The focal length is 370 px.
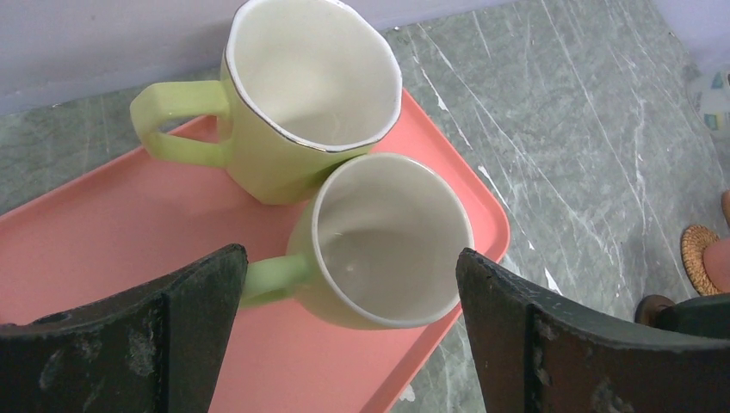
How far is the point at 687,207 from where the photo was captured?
482 mm

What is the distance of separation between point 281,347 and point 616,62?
0.594m

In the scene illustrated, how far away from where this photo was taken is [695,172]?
522mm

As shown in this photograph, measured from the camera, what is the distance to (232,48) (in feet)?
0.490

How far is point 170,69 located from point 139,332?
0.228 m

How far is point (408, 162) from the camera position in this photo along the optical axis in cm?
17.5

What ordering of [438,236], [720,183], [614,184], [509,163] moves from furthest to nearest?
[720,183], [614,184], [509,163], [438,236]

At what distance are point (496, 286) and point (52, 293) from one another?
0.216 meters

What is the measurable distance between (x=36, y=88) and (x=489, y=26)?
0.424 m

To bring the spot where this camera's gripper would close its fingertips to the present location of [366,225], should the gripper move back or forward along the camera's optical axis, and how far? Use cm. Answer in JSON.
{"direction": "forward", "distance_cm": 7.4}

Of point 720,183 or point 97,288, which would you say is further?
point 720,183

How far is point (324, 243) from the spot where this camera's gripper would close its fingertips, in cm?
9.4

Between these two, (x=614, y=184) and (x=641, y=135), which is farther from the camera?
(x=641, y=135)

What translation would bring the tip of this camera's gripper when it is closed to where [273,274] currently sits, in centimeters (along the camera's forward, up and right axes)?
(0.1, -0.9, -3.0)

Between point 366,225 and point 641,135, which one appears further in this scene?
point 641,135

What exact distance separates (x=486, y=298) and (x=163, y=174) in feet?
0.675

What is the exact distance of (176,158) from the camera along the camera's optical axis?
0.602ft

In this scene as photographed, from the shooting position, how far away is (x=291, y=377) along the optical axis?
22.4 centimetres

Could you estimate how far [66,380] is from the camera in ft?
0.202

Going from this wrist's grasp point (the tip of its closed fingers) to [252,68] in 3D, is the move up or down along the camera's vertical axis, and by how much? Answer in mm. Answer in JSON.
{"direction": "up", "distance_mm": 86}

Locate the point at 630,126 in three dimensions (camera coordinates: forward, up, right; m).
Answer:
(0.490, 0.110, 0.355)

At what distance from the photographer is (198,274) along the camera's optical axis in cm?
11.0

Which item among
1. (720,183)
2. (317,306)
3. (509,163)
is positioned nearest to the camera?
(317,306)

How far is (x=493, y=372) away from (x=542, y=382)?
3.1 centimetres

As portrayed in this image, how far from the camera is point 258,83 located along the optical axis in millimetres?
196

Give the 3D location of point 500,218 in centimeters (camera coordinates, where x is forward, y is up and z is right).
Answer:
(32.5, -0.9, 12.0)

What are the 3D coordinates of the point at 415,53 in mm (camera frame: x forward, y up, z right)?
(363, 152, 50)
